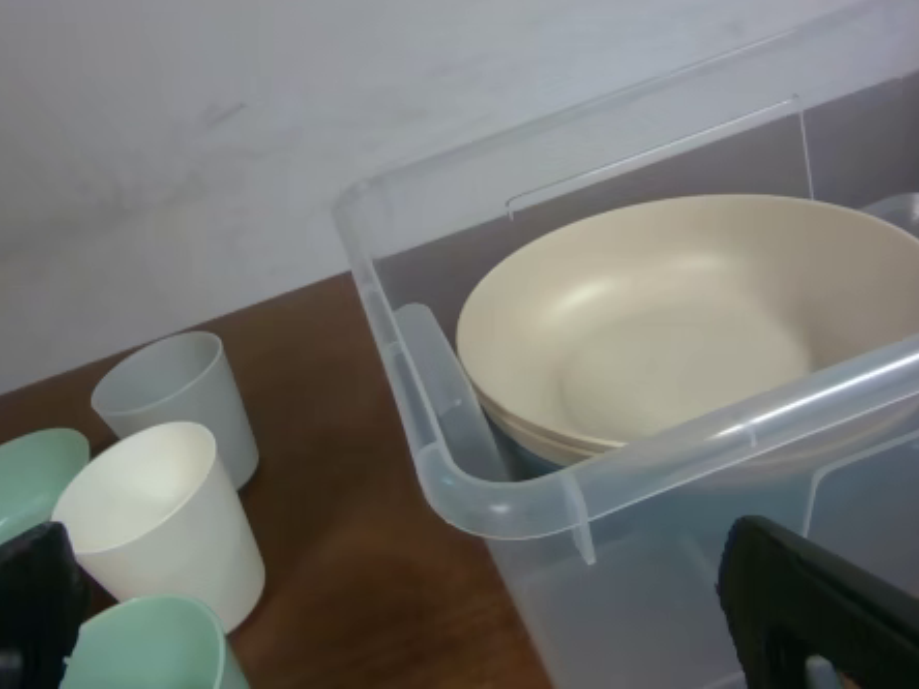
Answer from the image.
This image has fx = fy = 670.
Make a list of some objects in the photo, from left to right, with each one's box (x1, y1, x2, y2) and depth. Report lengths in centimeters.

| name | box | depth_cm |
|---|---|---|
| white cup | [52, 422, 265, 631] | 32.2 |
| green cup | [62, 596, 248, 689] | 22.9 |
| white cup | [91, 331, 259, 488] | 39.3 |

